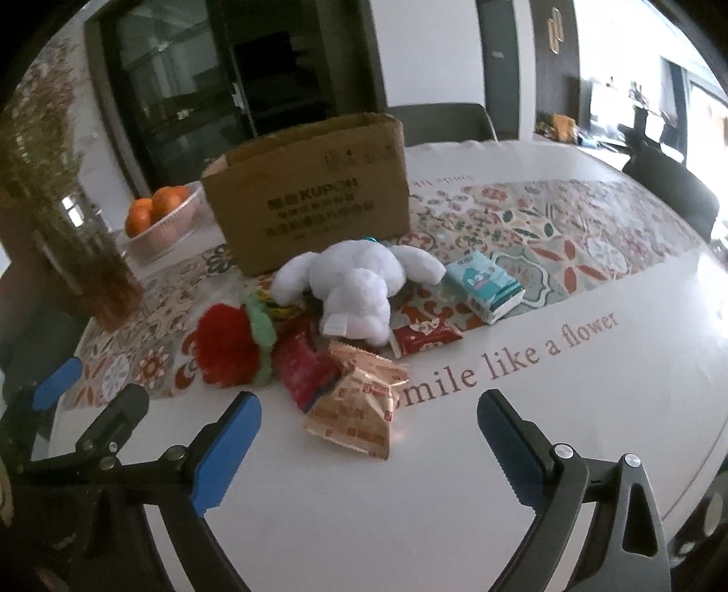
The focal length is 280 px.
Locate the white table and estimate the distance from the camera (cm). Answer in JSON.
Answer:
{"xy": [546, 392], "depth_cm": 19.6}

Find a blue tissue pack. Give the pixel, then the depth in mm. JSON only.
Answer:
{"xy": [482, 287], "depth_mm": 246}

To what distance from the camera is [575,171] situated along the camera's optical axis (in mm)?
492

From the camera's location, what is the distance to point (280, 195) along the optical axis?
0.280 m

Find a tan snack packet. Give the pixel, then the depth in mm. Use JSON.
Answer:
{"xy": [360, 401], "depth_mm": 187}

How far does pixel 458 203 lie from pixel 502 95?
2980 millimetres

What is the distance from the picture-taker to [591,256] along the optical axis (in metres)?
0.291

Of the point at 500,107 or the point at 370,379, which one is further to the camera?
the point at 500,107

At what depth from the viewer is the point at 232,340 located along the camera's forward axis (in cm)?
21.5

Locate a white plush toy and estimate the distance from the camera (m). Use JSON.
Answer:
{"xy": [360, 287], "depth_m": 0.205}

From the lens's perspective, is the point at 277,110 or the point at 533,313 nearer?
the point at 533,313

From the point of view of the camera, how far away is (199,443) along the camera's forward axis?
2.77 inches

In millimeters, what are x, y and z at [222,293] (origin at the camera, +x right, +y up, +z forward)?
(-199, 27, 346)

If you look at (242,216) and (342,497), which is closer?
(342,497)

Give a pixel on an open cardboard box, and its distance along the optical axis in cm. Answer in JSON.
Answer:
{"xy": [314, 201], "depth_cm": 29.6}

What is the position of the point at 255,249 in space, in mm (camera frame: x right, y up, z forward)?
(-139, 79, 321)

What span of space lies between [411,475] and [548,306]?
0.214 meters

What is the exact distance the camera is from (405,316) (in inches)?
10.75

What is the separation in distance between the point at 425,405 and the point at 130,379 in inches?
14.50

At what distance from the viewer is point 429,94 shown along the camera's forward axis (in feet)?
3.769

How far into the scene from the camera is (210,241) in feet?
1.515

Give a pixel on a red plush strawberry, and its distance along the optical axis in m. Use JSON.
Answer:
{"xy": [232, 346], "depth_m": 0.215}

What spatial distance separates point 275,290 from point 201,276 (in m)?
0.235
